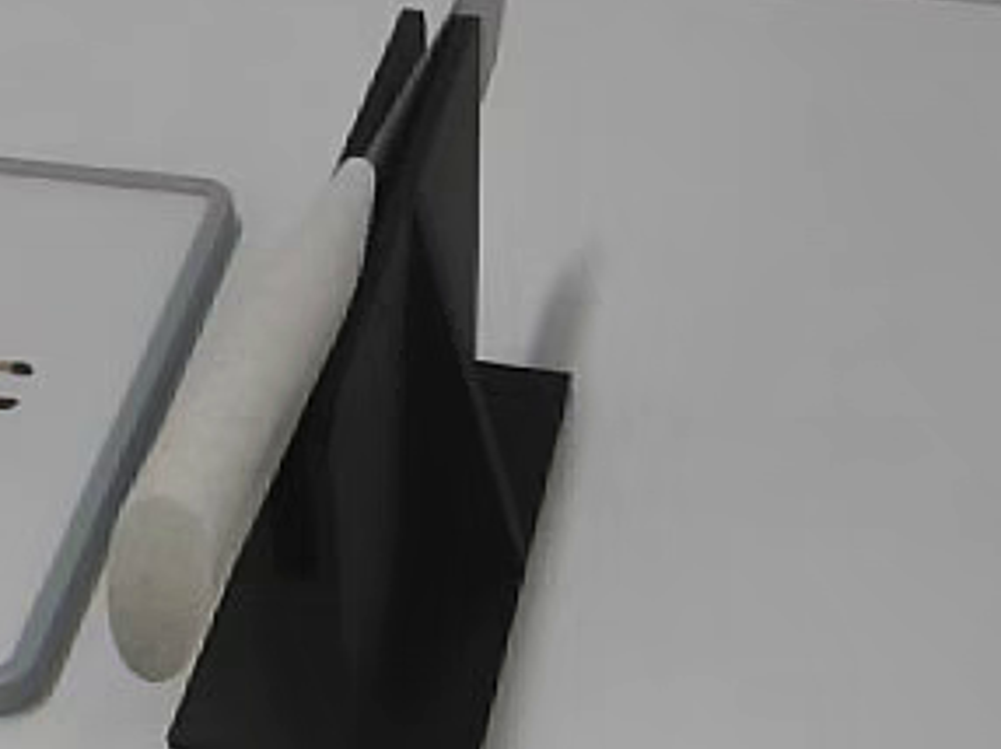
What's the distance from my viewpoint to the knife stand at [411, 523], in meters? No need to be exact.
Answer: around 0.43 m
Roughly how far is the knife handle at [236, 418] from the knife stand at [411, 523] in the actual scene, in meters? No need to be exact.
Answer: around 0.14 m
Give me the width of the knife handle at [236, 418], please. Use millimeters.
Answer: around 22 mm
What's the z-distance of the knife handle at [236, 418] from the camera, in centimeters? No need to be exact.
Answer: around 29 cm
